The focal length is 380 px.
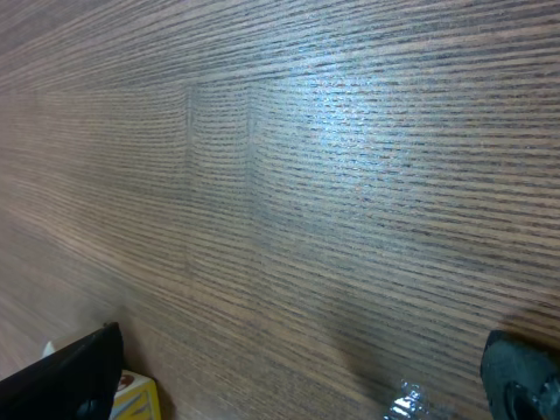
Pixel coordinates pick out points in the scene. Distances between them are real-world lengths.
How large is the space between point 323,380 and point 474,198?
0.078m

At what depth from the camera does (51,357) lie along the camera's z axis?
0.077 meters

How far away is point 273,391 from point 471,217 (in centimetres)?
9.8

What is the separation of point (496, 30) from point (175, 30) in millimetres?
110

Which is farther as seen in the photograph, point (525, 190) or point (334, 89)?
point (334, 89)

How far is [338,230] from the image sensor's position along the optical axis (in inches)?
4.46

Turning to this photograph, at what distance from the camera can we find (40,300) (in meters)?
0.276

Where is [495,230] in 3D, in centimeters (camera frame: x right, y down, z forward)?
(5.2, 0.5, 8.7)

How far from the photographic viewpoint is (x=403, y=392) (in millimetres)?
109

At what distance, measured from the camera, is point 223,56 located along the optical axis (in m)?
0.130

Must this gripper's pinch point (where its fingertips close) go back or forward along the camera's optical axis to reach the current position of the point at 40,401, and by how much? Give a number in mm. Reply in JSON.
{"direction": "back", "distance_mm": 26}

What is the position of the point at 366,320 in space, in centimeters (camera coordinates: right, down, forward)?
(2.6, 3.3, 11.2)

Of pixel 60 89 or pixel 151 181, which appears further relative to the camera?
pixel 60 89

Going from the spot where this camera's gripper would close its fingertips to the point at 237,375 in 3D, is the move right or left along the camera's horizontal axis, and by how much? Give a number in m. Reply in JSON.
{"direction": "left", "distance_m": 0.023}

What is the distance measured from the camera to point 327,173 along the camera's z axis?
11.3 centimetres

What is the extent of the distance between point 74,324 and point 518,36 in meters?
0.271

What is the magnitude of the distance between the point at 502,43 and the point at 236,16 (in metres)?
0.081

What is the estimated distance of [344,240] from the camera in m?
0.113

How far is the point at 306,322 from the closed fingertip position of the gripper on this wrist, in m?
0.033

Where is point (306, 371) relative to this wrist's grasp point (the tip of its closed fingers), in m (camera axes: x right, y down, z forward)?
(0.003, 0.021, 0.036)

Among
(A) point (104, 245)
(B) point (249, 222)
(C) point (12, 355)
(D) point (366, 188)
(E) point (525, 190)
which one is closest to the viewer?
(E) point (525, 190)

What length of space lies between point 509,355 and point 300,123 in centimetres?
8.2

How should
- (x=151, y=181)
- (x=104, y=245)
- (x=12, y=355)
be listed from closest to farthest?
(x=151, y=181)
(x=104, y=245)
(x=12, y=355)

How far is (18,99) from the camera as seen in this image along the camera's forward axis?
0.260m

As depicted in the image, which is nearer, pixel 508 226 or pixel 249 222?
pixel 508 226

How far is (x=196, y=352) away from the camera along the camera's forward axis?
16.7 centimetres

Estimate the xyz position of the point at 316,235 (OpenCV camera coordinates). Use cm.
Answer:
(1.2, 0.8, 11.8)
